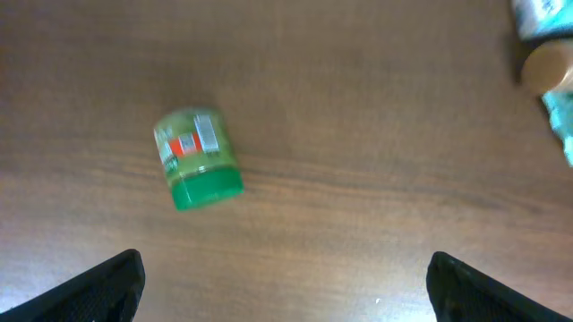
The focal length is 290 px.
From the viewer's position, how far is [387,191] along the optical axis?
303 millimetres

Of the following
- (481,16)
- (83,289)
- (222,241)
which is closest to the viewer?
(83,289)

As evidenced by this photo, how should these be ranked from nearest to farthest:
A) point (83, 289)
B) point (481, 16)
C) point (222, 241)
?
point (83, 289), point (222, 241), point (481, 16)

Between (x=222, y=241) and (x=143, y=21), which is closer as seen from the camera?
(x=222, y=241)

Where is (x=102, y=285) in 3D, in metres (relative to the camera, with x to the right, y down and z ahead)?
(-0.047, 0.033, 0.075)

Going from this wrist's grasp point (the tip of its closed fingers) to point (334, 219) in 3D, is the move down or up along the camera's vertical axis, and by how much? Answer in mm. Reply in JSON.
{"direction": "down", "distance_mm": 27}

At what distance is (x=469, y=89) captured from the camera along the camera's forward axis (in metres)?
0.317

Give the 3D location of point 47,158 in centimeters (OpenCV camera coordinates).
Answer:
(-27.1, -0.1, 32.9)

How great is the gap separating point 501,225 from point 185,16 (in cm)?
42.0

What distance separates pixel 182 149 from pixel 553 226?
1.213 ft

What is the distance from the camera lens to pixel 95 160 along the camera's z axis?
32.5 centimetres

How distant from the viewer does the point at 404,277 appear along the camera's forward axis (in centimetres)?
28.9

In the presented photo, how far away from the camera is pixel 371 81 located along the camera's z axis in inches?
12.73

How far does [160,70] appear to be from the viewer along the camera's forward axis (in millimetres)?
339

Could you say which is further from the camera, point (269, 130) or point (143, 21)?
point (143, 21)

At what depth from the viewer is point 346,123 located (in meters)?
0.317

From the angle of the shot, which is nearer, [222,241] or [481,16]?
[222,241]

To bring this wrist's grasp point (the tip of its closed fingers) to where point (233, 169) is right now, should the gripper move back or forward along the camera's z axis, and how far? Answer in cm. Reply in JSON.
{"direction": "forward", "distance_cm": 17.6}

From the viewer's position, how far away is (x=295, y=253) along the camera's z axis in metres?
0.298

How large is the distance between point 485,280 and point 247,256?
25.5 centimetres

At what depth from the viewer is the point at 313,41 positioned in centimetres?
33.5

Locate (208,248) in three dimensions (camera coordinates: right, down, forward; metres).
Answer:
(-0.079, 0.092, 0.303)

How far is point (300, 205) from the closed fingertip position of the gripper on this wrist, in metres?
0.212

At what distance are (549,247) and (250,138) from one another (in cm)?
32.3

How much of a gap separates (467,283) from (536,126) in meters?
0.328

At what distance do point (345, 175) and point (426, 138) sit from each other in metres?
0.097

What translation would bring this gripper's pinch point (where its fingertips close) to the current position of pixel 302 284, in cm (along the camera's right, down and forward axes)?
(1.9, 9.2, 19.8)
